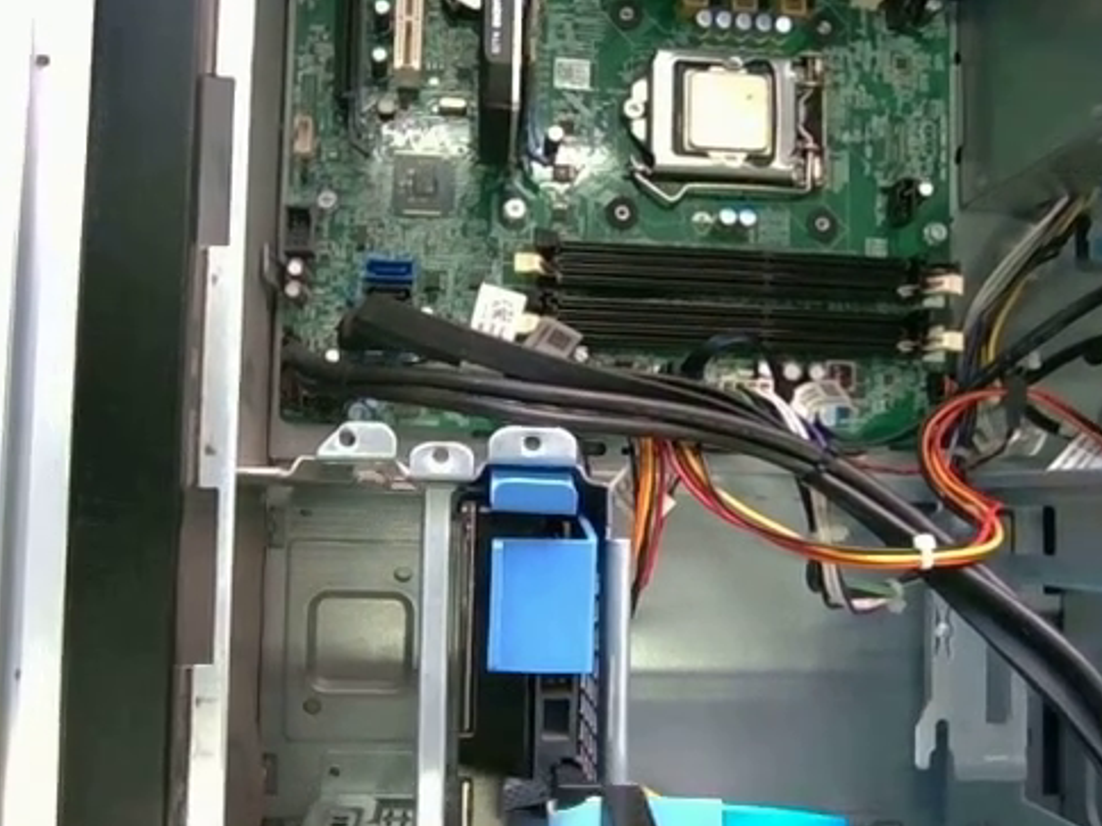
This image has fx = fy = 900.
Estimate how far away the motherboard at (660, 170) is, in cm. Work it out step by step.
True span ≈ 24.4 cm
Edge pixels: (286, 166), (949, 174)
Apparent span = √((949 - 286)² + (174 - 166)²) = 663 px
Depth = focal length · true span / apparent span = 900 · 24.4 / 663 = 33.1 cm
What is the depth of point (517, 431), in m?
0.175
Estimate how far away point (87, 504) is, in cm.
15.4
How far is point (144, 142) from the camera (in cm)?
15.7
